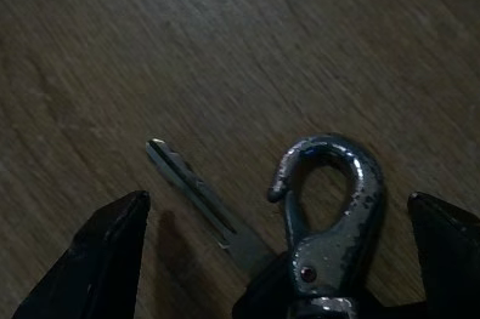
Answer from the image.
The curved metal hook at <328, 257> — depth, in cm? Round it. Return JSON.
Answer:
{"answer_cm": 11}
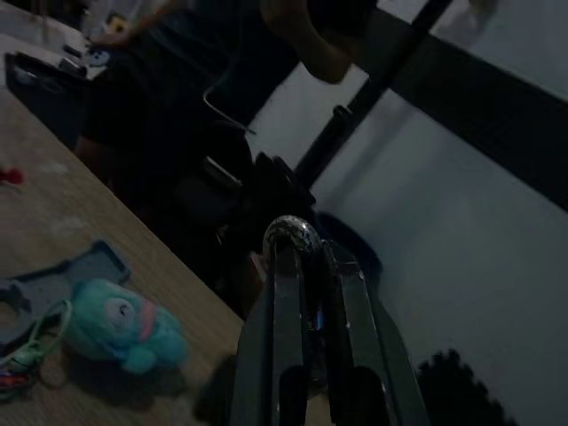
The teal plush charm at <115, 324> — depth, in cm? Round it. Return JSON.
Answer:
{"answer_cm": 26}
